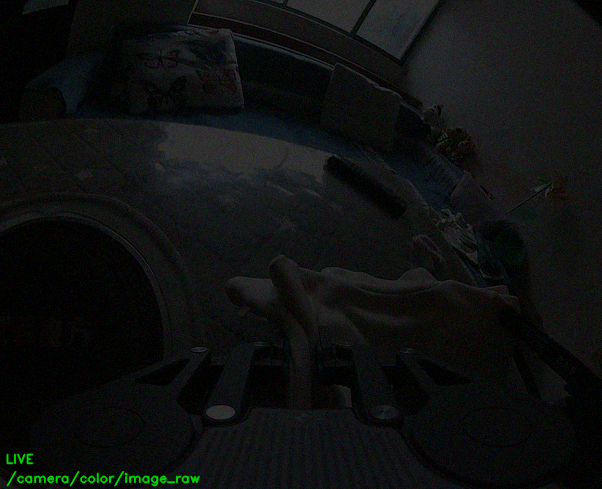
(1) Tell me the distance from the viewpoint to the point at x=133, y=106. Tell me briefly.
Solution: 0.888 meters or so.
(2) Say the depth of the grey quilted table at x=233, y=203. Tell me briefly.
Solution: Looks like 0.304 meters.
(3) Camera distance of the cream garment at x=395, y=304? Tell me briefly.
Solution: Close to 0.203 meters.
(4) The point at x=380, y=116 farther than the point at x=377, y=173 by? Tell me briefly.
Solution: Estimated 1.123 meters.
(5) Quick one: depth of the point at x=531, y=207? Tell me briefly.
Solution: Depth: 1.218 meters.
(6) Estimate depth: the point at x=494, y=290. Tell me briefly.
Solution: The depth is 0.208 meters.
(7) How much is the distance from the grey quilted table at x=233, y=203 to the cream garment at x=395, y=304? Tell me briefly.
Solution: I get 0.205 meters.
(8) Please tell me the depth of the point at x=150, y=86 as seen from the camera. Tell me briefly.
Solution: 0.897 meters from the camera.
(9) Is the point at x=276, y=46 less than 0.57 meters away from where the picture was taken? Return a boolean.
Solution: False
